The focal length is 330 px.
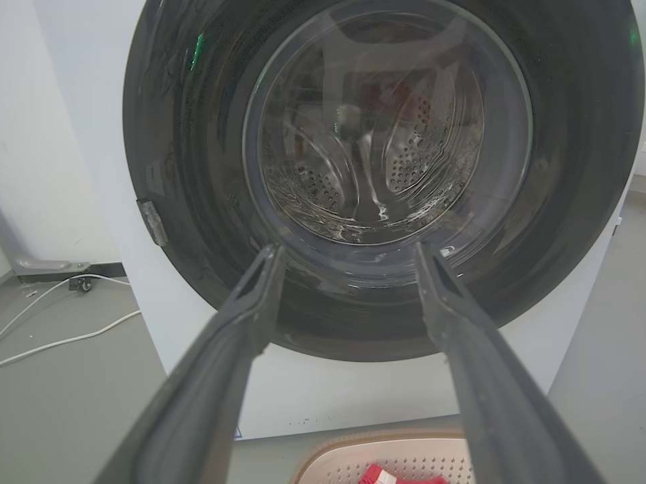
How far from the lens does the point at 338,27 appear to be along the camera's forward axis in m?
0.294

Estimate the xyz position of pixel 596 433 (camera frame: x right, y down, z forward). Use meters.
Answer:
(0.487, 0.346, 0.534)

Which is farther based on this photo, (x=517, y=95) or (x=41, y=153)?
(x=41, y=153)

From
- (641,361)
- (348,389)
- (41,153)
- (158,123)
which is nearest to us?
(158,123)

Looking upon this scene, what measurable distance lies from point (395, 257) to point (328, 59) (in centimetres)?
24.9

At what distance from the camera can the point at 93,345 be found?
863 mm

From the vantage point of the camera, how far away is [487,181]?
38.3 centimetres

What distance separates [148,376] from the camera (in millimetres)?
759

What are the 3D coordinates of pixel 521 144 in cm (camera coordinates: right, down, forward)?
(21.5, -10.6, 33.4)

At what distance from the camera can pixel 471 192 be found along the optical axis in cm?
40.1

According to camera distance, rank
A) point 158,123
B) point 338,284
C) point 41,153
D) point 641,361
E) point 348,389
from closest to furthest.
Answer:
1. point 158,123
2. point 338,284
3. point 348,389
4. point 641,361
5. point 41,153

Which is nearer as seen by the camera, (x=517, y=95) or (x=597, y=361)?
(x=517, y=95)

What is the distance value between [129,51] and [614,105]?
435 mm

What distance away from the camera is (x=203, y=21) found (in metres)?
0.262

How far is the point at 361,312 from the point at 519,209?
0.224 m

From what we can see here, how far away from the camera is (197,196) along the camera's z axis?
1.102 feet

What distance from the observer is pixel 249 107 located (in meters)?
0.321

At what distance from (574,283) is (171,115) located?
53.2 centimetres

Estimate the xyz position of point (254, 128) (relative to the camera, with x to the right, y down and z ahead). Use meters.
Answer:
(-0.069, -0.114, 0.336)

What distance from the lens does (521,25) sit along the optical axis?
262mm

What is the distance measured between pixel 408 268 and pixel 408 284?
0.81 inches

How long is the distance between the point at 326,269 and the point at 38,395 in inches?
29.43

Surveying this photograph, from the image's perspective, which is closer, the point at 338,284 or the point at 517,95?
the point at 517,95
